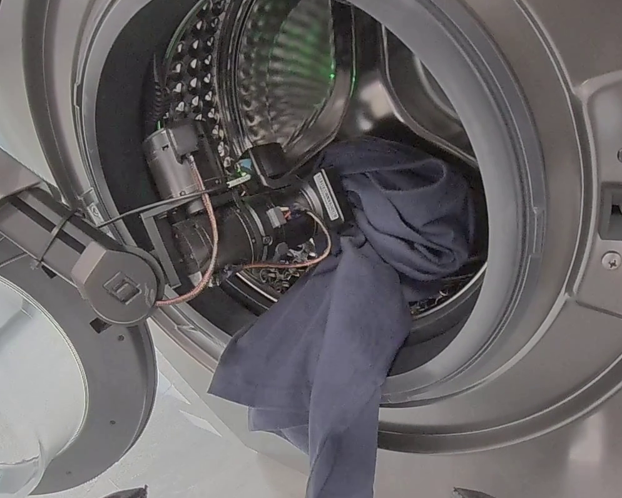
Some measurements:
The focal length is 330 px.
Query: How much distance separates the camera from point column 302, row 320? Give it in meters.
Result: 0.271 m.
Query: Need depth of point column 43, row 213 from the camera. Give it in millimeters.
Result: 184 mm.
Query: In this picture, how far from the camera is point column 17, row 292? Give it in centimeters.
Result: 25.2 cm.
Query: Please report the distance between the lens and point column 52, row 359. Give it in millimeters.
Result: 271 mm.
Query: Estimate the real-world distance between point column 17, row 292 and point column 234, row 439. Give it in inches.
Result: 20.7 in.
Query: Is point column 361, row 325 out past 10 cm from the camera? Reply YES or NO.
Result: YES.
